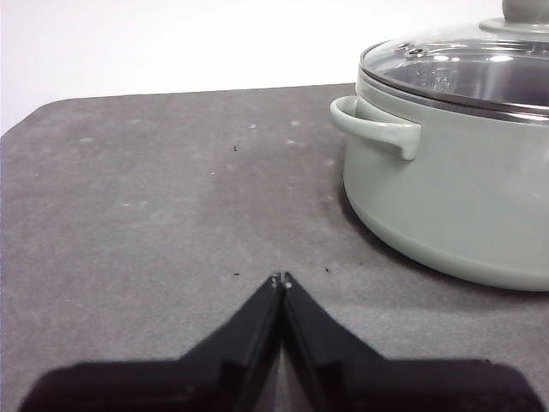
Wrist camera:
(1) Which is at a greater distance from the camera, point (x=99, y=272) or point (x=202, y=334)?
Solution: point (x=99, y=272)
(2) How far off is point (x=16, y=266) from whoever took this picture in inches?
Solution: about 12.6 inches
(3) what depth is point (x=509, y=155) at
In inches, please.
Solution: about 8.6 inches
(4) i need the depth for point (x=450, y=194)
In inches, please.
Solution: about 9.7 inches
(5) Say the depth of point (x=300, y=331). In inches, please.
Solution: about 3.5 inches
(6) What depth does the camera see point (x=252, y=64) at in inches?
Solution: about 29.4 inches
